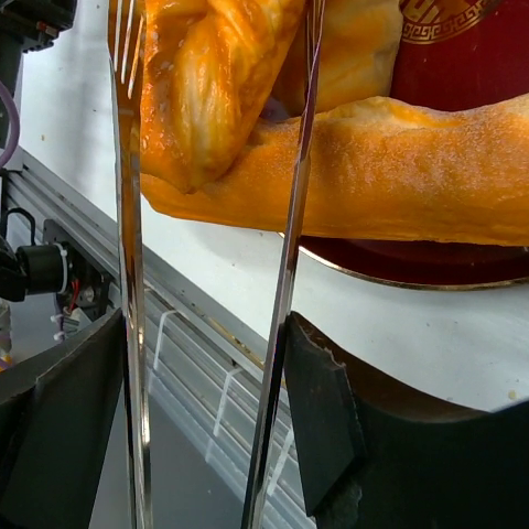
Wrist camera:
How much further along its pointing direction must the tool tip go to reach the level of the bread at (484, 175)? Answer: Estimated 24 mm.
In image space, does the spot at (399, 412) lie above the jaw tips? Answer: No.
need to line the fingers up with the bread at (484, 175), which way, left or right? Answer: Right, no doubt.
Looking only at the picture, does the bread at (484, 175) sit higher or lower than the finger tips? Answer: The bread at (484, 175) is higher in the picture.
